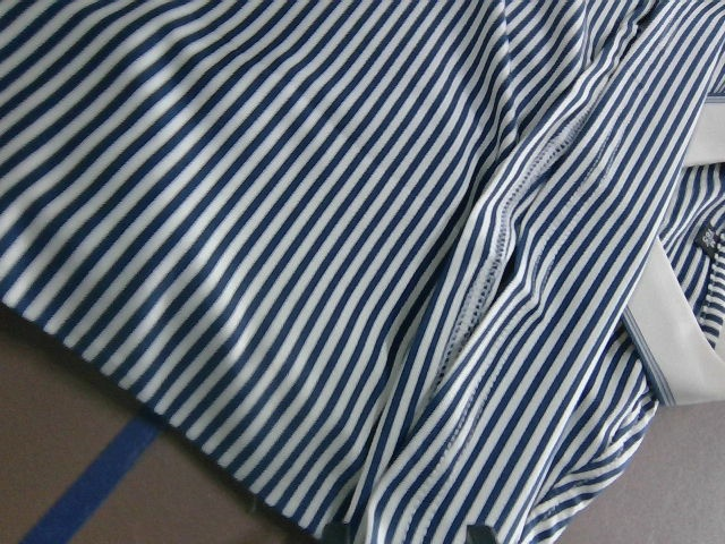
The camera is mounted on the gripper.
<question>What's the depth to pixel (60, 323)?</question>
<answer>About 5.8 in from the camera.</answer>
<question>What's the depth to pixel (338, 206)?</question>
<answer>About 7.5 in from the camera.</answer>
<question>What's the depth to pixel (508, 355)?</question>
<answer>About 7.9 in from the camera.</answer>
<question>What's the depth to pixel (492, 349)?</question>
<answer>About 7.7 in from the camera.</answer>
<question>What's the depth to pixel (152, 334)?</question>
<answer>About 6.1 in from the camera.</answer>
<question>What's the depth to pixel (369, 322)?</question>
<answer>About 7.3 in from the camera.</answer>
